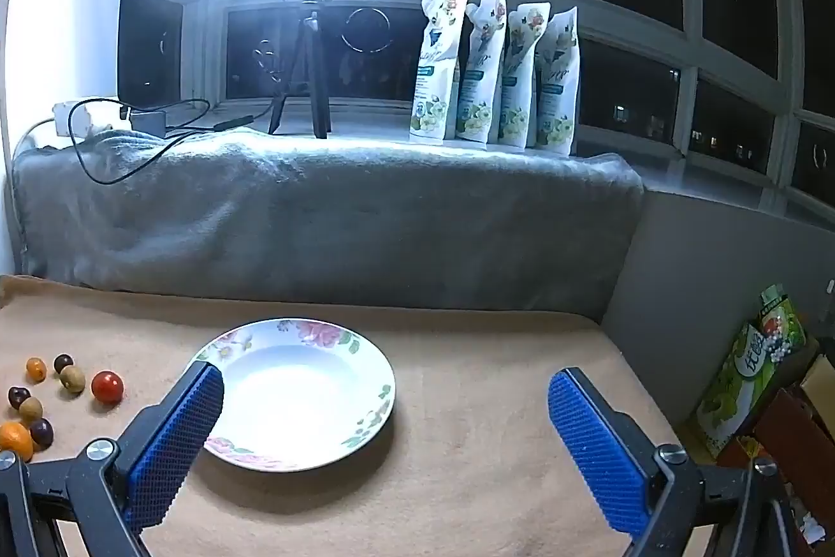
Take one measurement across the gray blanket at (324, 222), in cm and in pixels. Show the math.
Physical size ≈ 17.4 cm
Edges: (320, 302), (330, 137)
Apparent size = √((330 - 320)² + (302 - 137)²) = 165 px
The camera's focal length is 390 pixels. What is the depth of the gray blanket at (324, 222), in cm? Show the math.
Distance = focal length · physical size / apparent size = 390 · 17.4 / 165 = 41.1 cm
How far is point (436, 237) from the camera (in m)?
0.401
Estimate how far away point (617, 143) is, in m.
1.066
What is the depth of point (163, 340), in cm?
37.1
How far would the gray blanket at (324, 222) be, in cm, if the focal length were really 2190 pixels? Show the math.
Distance = focal length · physical size / apparent size = 2190 · 17.4 / 165 = 230.9 cm
